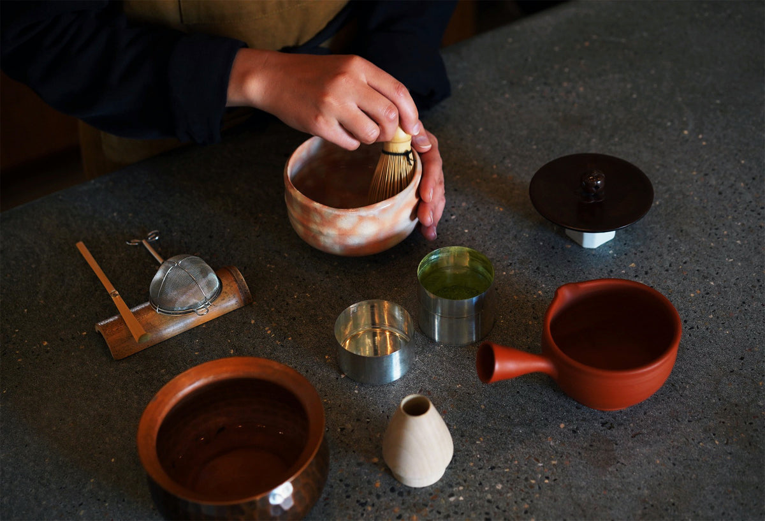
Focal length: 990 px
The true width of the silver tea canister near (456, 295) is 2.6 in.
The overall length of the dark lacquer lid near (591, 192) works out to 4.5 in.
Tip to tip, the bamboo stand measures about 5.2 in.
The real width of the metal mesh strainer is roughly 2.4 in.
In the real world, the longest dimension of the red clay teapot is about 6.7 in.
